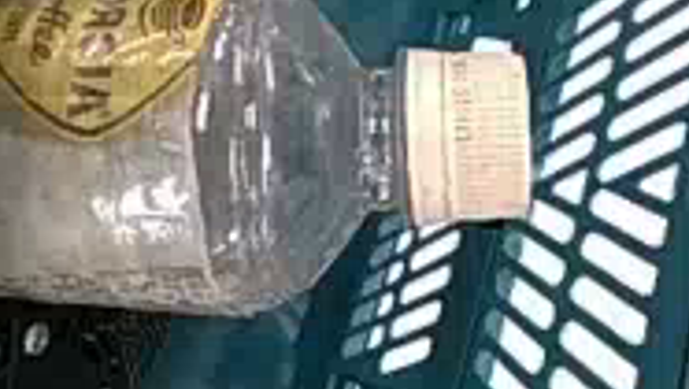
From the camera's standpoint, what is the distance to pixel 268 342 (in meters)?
0.362

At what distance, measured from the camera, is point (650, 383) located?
196 mm

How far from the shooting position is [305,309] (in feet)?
1.207

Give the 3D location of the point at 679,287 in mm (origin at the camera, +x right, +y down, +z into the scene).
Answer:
(85, 24, 197)

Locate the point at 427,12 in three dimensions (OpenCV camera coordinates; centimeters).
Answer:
(4.2, -9.1, 39.7)

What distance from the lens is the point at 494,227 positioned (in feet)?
0.930

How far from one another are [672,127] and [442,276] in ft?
0.363

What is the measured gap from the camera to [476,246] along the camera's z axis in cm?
28.4

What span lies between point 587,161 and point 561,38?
0.058m

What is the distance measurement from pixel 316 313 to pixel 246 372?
0.126 feet

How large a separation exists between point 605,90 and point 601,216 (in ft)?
0.147

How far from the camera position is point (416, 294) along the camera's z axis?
0.313 metres

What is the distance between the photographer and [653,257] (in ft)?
0.684

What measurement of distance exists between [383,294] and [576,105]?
0.400ft

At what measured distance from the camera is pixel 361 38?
38.3 centimetres

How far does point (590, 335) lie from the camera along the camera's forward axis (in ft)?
0.724

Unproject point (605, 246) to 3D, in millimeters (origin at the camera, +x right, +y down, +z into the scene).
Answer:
(76, 15, 227)
